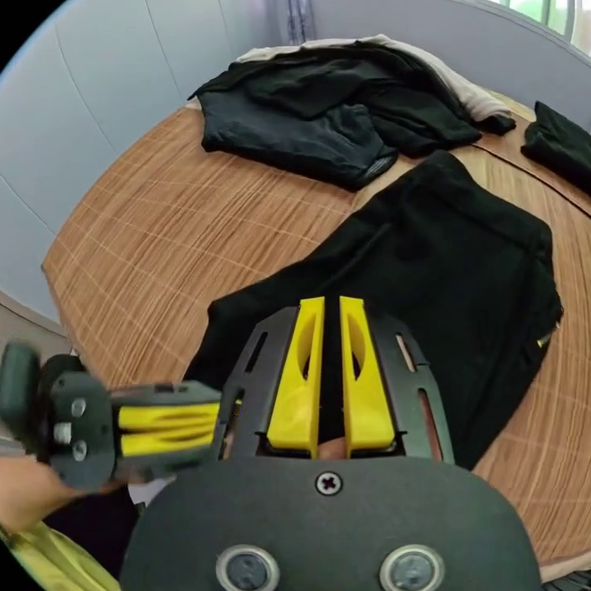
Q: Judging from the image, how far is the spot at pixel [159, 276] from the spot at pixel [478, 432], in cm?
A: About 45 cm.
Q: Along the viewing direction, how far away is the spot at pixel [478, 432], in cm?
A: That's 14 cm.
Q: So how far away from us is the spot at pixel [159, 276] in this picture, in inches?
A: About 13 in.
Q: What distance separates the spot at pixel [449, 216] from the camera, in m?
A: 0.22 m from the camera.
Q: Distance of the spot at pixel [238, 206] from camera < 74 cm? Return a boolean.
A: True
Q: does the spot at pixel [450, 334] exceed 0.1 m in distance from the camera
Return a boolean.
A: True
